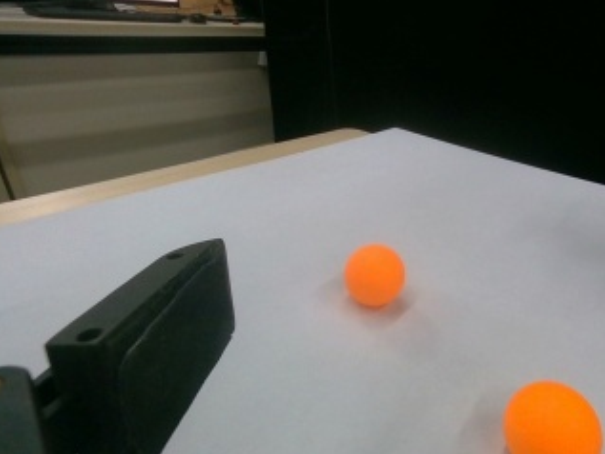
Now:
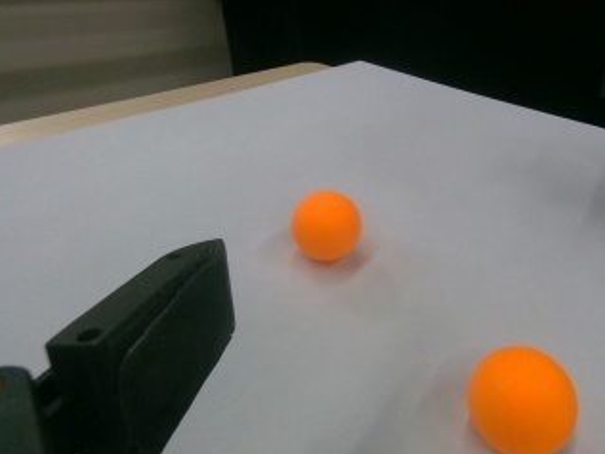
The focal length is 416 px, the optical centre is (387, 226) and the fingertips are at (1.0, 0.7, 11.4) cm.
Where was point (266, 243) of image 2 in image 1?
[318, 289]
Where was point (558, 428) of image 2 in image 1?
[586, 453]
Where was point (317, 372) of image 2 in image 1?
[366, 403]
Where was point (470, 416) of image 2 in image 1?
[506, 445]
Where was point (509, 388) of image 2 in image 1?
[540, 416]
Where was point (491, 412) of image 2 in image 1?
[525, 441]
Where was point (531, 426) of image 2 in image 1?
[561, 451]
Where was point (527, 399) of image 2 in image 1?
[557, 426]
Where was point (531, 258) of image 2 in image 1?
[559, 308]
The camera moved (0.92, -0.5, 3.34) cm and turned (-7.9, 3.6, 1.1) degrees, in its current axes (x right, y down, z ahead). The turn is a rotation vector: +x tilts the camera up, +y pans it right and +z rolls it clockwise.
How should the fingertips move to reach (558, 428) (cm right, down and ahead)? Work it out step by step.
In image 1: (586, 453)
Lens distortion: small
Corrected for the turn = (586, 453) rotated by (7.9, -3.6, -1.1) degrees = (547, 375)
Disparity in y = 375 - 428 = -53 px
Pixels from centre = 375 - 226 = 149 px
Depth = (focal length * move down - pixels from centre * move ahead) / disparity = (416 * (-0.5) - 149 * 3.34) / (-53) = (-208 - 497.66) / (-53) = -705.66 / (-53) = 13.3 cm
Right of the camera = (x - centre x) * depth / focal length = (558 - 387) * 13.3 / 416 = 5.5 cm
Down from the camera = (y - centre y) * depth / focal length = (428 - 226) * 13.3 / 416 = 6.5 cm
Offset = (right, down, depth) - fingertips = (5.5, 6.5, 13.3) - (1.0, 0.7, 11.4) = (4.5, 5.8, 1.9) cm
Between the fingers? no
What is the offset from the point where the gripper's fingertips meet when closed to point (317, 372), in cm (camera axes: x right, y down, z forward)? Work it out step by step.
In image 1: (366, 403)
Lens distortion: small
Corrected for the turn = (366, 403) rotated by (7.9, -3.6, -1.1) degrees = (344, 340)
Disparity in y = 340 - 372 = -32 px
Pixels from centre = 340 - 226 = 114 px
Depth = (focal length * move down - pixels from centre * move ahead) / disparity = (416 * (-0.5) - 114 * 3.34) / (-32) = (-208 - 380.76) / (-32) = -588.76 / (-32) = 18.4 cm
Right of the camera = (x - centre x) * depth / focal length = (317 - 387) * 18.4 / 416 = -3.1 cm
Down from the camera = (y - centre y) * depth / focal length = (372 - 226) * 18.4 / 416 = 6.5 cm
Offset = (right, down, depth) - fingertips = (-3.1, 6.5, 18.4) - (1.0, 0.7, 11.4) = (-4.1, 5.8, 7.0) cm
Between the fingers? no
